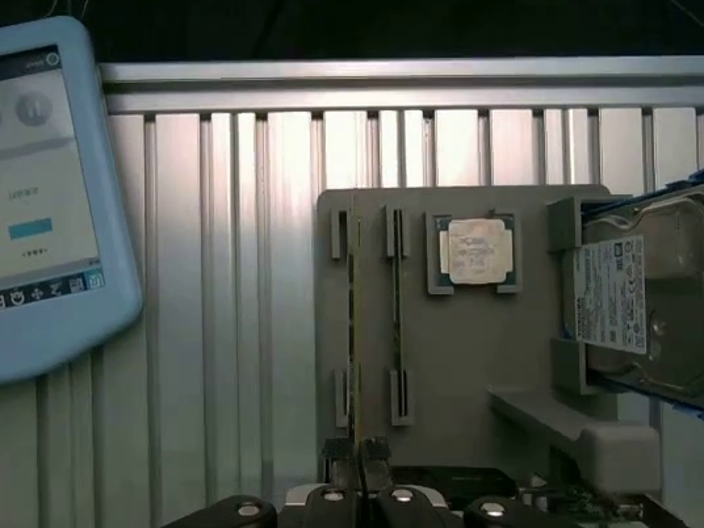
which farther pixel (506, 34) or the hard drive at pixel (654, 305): Pixel (506, 34).
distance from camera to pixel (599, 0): 127.3 cm.
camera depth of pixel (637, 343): 27.8 cm.
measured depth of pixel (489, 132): 38.4 cm.
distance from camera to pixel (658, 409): 37.8 cm.
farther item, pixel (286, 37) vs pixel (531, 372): Pixel (286, 37).
